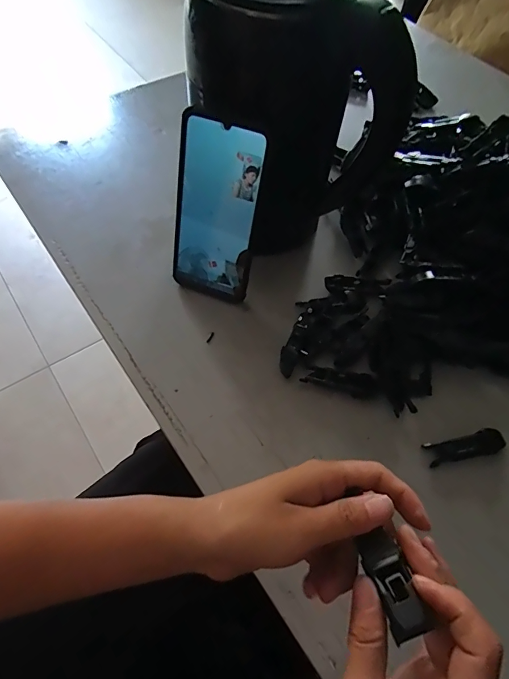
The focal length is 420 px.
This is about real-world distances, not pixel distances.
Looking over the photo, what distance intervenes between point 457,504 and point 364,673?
188mm

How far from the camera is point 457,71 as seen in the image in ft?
2.464

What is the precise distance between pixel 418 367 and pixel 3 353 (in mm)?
974

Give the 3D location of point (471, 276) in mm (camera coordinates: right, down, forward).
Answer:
(218, -64, 420)

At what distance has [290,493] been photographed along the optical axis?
0.766 ft

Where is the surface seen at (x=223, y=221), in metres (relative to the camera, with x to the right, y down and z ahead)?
(-0.028, -0.108, 0.384)

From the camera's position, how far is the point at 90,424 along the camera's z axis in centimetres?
93.5

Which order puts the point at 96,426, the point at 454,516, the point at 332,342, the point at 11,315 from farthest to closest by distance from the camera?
the point at 11,315 → the point at 96,426 → the point at 332,342 → the point at 454,516

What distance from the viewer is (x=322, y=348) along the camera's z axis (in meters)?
0.400

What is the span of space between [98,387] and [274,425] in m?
0.718

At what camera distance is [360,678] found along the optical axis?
19.9cm

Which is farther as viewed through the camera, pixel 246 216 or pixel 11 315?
pixel 11 315

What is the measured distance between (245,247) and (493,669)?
13.03 inches

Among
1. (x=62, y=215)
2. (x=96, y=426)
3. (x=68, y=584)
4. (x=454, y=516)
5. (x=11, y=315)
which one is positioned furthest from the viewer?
(x=11, y=315)

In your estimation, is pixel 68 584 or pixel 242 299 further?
pixel 242 299

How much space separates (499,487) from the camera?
352 mm

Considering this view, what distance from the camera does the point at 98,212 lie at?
0.513 meters

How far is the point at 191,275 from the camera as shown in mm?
433

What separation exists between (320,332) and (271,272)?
0.299 feet

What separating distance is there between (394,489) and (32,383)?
38.03 inches

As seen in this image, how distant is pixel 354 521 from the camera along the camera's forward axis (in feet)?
0.744

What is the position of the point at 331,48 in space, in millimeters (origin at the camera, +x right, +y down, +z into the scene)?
(56, -210, 302)

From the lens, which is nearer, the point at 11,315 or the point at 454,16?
the point at 11,315
